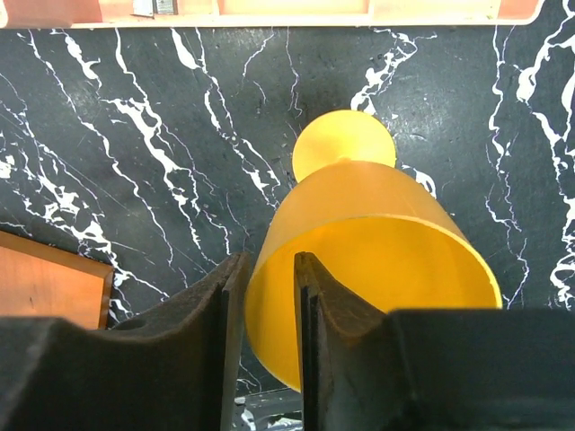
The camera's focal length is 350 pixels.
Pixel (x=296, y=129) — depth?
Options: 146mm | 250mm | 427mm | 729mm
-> 250mm
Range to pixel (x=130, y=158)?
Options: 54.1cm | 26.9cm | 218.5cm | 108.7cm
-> 26.9cm
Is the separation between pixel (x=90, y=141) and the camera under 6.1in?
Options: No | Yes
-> No
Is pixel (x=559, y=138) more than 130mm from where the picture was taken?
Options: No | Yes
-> Yes
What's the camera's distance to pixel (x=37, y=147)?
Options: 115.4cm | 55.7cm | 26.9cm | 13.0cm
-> 26.9cm
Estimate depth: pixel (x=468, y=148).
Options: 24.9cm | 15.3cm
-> 24.9cm
